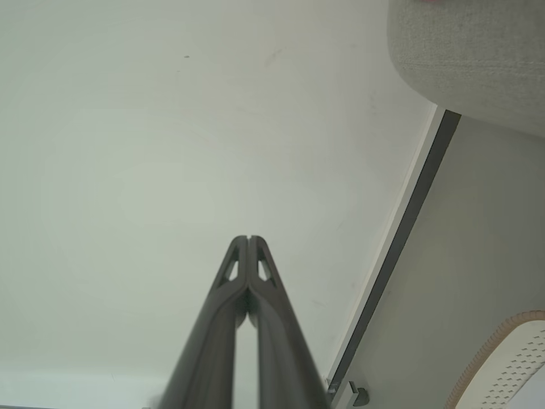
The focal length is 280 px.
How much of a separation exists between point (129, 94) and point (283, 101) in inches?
12.12

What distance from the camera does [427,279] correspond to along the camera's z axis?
69.4cm

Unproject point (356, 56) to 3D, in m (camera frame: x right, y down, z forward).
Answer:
(0.162, -0.289, 0.570)

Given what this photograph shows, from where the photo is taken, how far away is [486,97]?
262 mm

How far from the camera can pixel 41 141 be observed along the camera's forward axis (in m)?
0.548

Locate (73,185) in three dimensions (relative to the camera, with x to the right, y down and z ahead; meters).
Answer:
(-0.455, -0.045, 0.598)

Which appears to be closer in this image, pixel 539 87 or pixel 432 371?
pixel 539 87

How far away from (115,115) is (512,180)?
76.8 centimetres

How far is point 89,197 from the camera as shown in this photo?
61.5cm

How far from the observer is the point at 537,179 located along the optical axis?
0.474 m

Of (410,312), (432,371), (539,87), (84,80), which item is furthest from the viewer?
(410,312)

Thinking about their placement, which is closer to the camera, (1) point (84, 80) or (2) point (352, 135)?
(1) point (84, 80)

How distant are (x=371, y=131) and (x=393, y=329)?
56.0 cm

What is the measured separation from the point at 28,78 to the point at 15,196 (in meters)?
0.271

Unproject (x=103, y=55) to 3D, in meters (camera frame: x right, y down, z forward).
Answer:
(-0.317, -0.280, 0.506)

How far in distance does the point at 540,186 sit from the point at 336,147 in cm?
36.2

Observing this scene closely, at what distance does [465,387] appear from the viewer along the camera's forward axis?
1.273 ft

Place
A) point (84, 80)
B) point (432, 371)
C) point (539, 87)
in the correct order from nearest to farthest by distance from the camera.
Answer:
point (539, 87) → point (84, 80) → point (432, 371)

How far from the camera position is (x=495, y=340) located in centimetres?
35.9

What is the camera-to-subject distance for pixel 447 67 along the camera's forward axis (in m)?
0.268

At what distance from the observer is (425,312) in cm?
68.3

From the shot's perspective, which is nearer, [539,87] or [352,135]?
[539,87]

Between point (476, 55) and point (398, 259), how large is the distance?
671 mm
